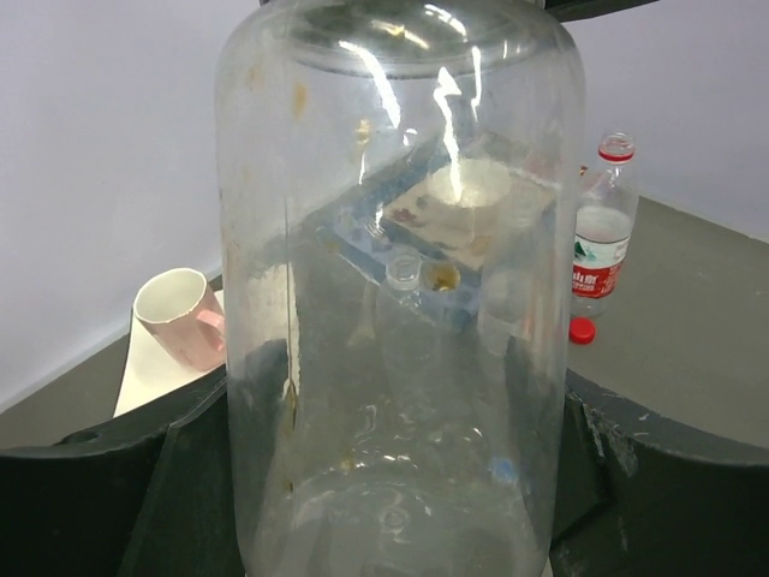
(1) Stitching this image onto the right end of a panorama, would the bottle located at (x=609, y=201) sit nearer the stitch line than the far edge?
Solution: no
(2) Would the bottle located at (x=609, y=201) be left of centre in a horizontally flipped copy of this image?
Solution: yes
